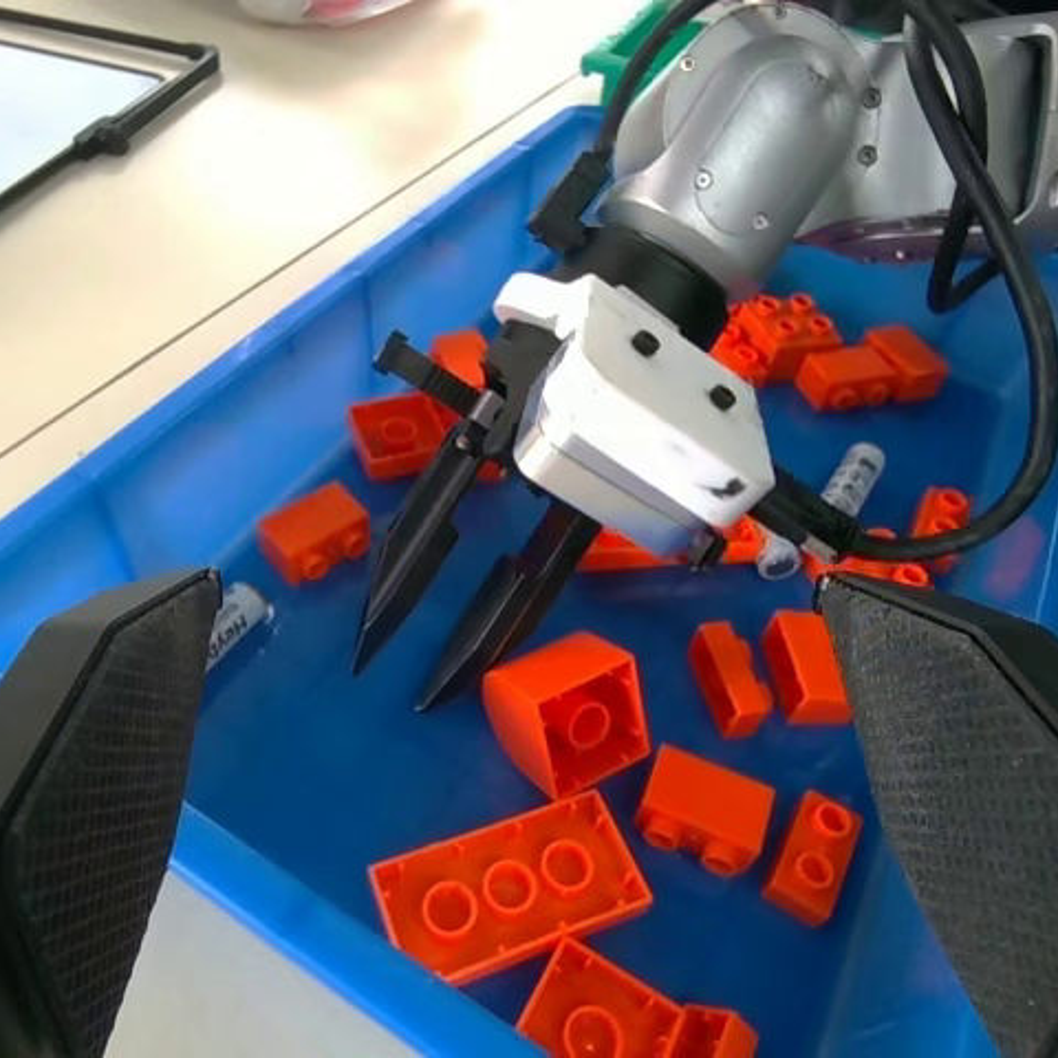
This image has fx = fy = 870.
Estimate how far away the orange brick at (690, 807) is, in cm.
20.0
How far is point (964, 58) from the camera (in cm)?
18.6
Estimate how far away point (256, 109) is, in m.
0.477
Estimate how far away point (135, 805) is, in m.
0.076
